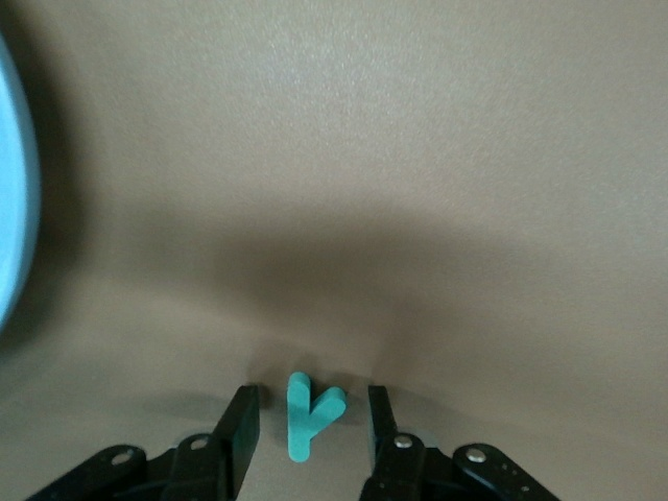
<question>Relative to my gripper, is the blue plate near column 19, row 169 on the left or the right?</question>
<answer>Left.</answer>
